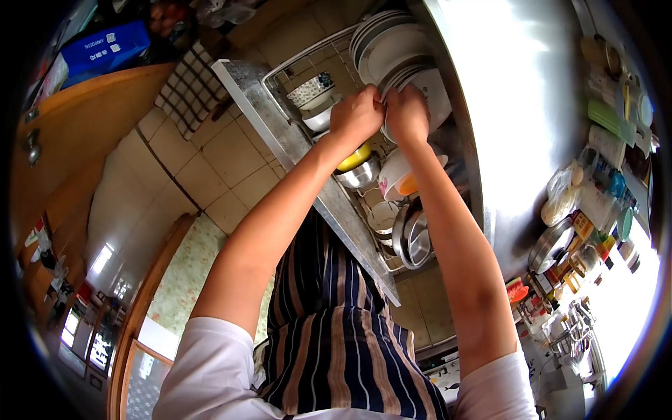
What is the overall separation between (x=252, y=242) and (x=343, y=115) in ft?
0.740

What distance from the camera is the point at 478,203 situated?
35.4 centimetres

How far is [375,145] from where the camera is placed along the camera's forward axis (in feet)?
1.694

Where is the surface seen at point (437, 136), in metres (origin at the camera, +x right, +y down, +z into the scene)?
(0.254, -0.165, 0.480)

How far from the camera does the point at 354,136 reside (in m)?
0.301

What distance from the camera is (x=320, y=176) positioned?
0.947 feet

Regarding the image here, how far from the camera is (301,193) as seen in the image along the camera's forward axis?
27.6cm

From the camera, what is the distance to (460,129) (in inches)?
11.37

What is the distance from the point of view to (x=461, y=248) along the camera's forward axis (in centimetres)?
21.8

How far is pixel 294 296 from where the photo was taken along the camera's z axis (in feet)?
1.381

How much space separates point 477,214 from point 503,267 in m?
0.293

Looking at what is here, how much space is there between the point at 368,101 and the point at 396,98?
0.168ft

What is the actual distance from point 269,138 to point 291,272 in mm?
312

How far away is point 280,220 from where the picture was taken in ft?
0.856

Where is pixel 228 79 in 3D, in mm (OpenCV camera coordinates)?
(-160, -181, 251)

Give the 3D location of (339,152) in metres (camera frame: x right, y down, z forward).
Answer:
(0.005, -0.068, 0.295)

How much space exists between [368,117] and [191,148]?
1.095 m
